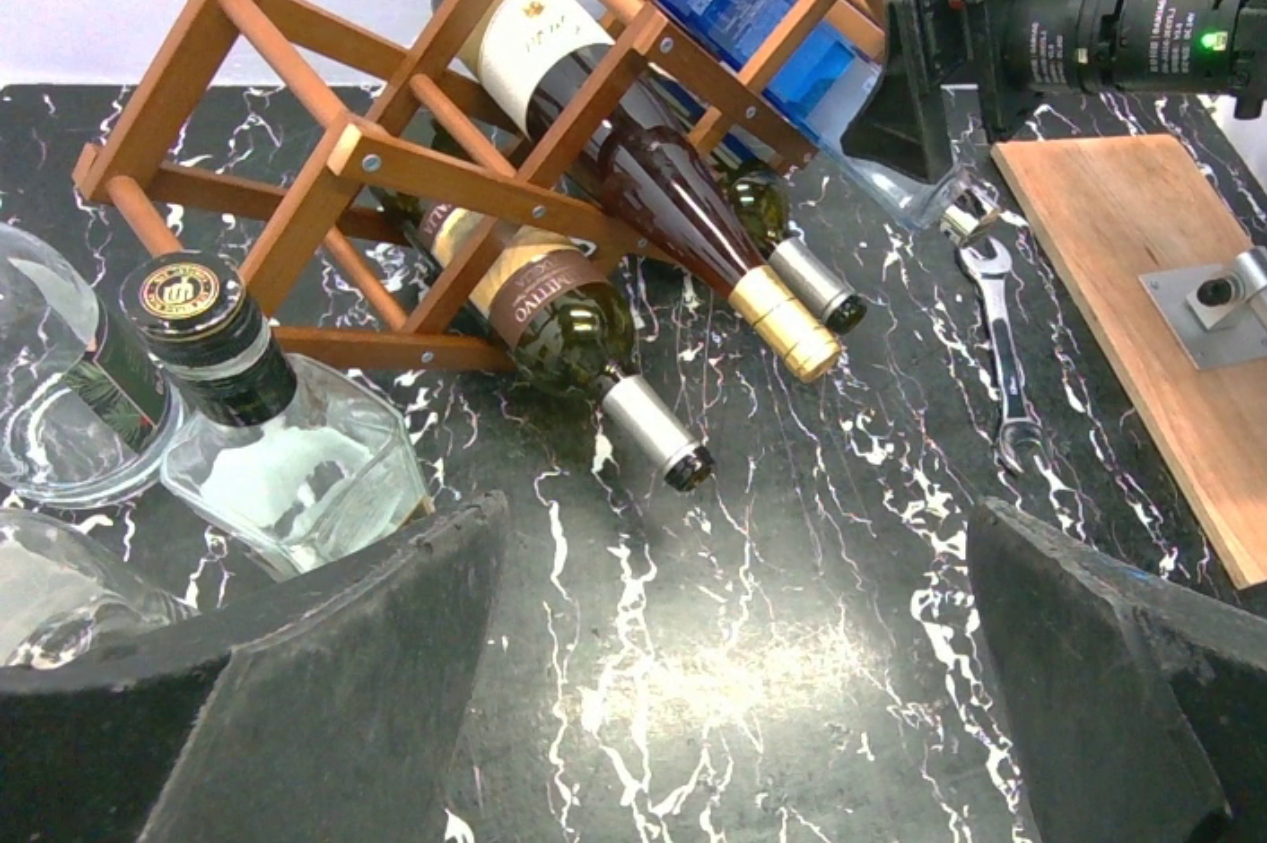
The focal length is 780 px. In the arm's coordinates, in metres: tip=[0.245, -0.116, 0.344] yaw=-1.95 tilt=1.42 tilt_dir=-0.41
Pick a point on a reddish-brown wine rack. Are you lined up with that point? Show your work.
Reddish-brown wine rack: at (361, 156)
Spot straight below the gripper: (621, 750)
Offset right in the picture ≈ -0.131 m
Offset up in the picture ≈ 0.181 m
Picture right, in the arm's axes = (cos(yaw), sin(yaw)) = (cos(-1.95), sin(-1.95)) = (-0.370, -0.929)
Picture up, in the arm's axes = (-sin(yaw), cos(yaw)) = (0.929, -0.370)
Move = offset right * picture right + offset up * picture up = -0.131 * (-0.370, -0.929) + 0.181 * (0.929, -0.370) = (0.217, 0.055) m
New position = tip + move = (0.245, -0.116) + (0.217, 0.055) = (0.462, -0.061) m
Distance to move = sqrt(0.217^2 + 0.055^2) = 0.224 m
Lined up (within 0.02 m)? 0.224 >= 0.02, so no
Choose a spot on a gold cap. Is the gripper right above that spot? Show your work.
Gold cap: at (763, 300)
Spot straight below the gripper: (621, 750)
Offset right in the picture ≈ 0.049 m
Offset up in the picture ≈ 0.202 m
Picture right, in the arm's axes = (cos(yaw), sin(yaw)) = (cos(-1.95), sin(-1.95)) = (-0.370, -0.929)
Picture up, in the arm's axes = (-sin(yaw), cos(yaw)) = (0.929, -0.370)
Move = offset right * picture right + offset up * picture up = 0.049 * (-0.370, -0.929) + 0.202 * (0.929, -0.370) = (0.170, -0.120) m
New position = tip + move = (0.245, -0.116) + (0.170, -0.120) = (0.415, -0.236) m
Distance to move = sqrt(0.170^2 + (-0.120)^2) = 0.208 m
Lined up (within 0.02 m)? 0.208 >= 0.02, so no
